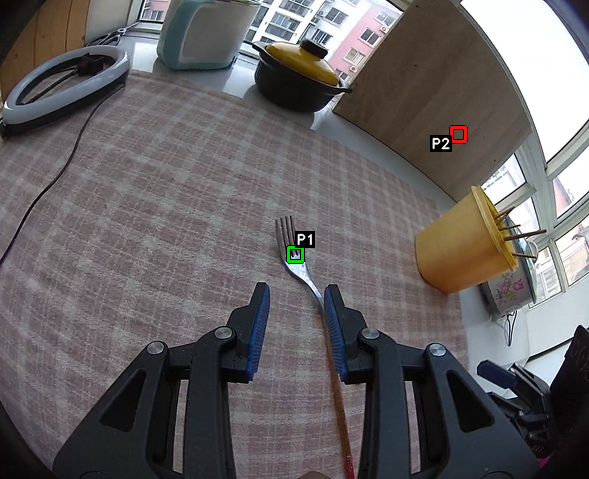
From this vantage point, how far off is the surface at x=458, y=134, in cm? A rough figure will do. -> Depth: 45cm.
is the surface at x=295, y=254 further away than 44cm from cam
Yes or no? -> no
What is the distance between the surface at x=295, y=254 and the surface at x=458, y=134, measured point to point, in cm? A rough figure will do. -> Roughly 56cm in a straight line.
